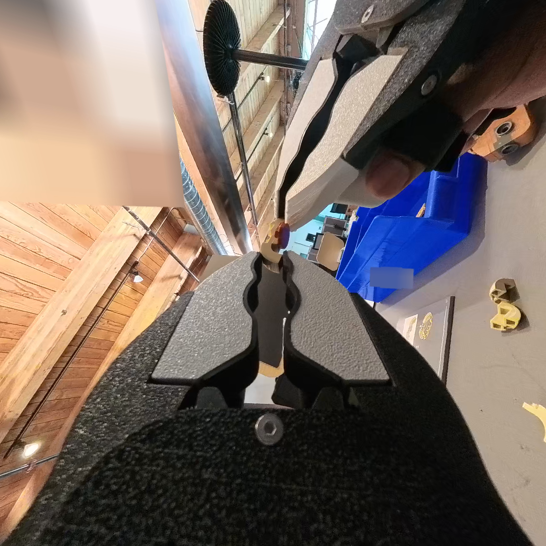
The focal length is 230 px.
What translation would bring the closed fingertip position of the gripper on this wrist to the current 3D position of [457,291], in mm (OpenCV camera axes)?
(198, 31, 102)

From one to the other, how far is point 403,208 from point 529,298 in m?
0.371

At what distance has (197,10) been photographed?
2.800 meters

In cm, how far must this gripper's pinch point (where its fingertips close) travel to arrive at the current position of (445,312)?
21.9

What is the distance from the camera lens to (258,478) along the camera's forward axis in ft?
0.139

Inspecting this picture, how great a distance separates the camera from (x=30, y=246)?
205.8 cm

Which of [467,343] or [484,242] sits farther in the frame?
[484,242]

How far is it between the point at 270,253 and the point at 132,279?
379.7 cm

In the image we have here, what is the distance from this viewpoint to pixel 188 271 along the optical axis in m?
3.586

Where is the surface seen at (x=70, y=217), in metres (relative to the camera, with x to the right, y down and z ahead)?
(-2.031, -0.556, 2.303)

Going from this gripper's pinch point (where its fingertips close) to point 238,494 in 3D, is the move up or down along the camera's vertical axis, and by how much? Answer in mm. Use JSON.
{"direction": "down", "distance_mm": 50}

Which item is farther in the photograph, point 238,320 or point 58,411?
point 58,411

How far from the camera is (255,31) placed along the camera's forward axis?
13.746ft

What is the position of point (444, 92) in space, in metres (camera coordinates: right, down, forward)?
(0.074, -0.078, 0.099)

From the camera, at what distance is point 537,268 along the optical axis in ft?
0.538

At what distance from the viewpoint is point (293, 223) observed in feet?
0.470

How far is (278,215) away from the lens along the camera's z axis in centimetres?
15.4

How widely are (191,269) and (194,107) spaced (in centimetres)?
300.2

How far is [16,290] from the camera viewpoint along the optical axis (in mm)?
2067

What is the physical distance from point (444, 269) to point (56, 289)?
128.35 inches

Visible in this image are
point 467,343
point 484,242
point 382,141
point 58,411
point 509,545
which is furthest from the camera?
point 58,411

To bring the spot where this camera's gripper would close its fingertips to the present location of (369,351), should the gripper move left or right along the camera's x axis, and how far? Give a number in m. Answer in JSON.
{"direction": "right", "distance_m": 0.031}

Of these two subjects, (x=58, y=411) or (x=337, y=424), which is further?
(x=58, y=411)

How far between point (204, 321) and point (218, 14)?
1809 millimetres

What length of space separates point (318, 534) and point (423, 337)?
29.8 cm

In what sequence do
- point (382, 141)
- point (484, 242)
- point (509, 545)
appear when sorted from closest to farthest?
point (509, 545)
point (382, 141)
point (484, 242)

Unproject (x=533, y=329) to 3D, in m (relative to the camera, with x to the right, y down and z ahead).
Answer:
(0.173, 0.038, 0.152)
